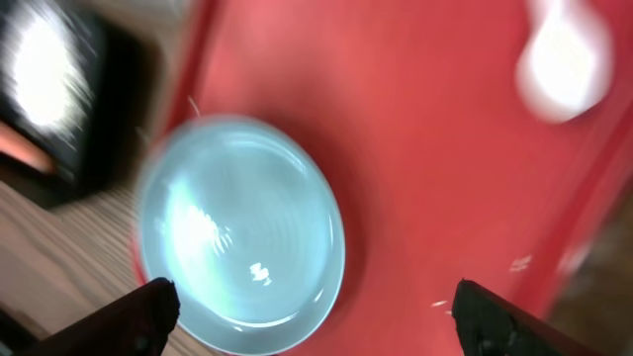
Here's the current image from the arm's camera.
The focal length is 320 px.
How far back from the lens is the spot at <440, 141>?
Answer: 209 millimeters
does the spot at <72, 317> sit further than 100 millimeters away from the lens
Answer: Yes
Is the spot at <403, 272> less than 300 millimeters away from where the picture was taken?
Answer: Yes
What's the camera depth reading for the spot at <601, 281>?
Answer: 188 millimeters
